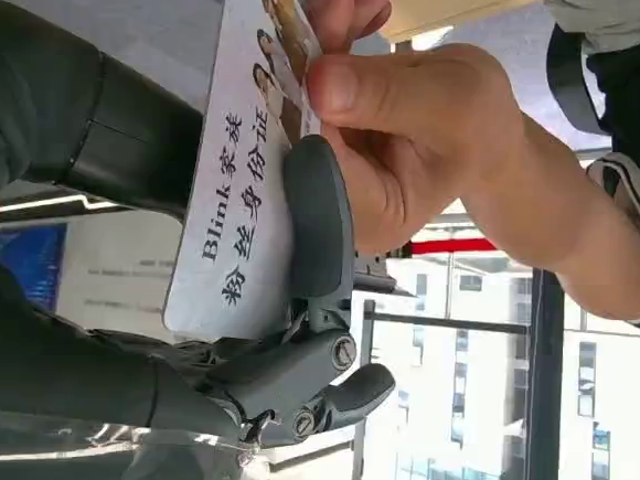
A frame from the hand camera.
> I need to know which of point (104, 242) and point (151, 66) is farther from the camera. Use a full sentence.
From the camera's viewpoint, the farther of point (104, 242) and point (151, 66) is point (104, 242).
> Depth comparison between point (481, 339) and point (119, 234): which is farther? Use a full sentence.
Seen from the camera, of point (481, 339) and point (119, 234) the further one is point (119, 234).
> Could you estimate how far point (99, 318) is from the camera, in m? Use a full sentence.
Point (99, 318) lies at roughly 4.30 m from the camera.
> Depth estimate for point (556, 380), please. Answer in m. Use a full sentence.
From the viewpoint of this photo, point (556, 380) is 3.00 m away.
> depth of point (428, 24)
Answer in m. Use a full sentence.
The camera is separated from point (428, 24) by 0.56 m.
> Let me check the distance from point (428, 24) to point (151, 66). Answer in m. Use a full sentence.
The direct distance between point (428, 24) and point (151, 66) works out to 2.11 m.
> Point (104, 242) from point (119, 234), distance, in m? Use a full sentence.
The distance separating point (104, 242) and point (119, 234) is roughly 0.21 m.
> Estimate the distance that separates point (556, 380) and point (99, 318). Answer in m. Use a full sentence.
In the real scene, point (556, 380) and point (99, 318) are separated by 3.75 m, point to point.
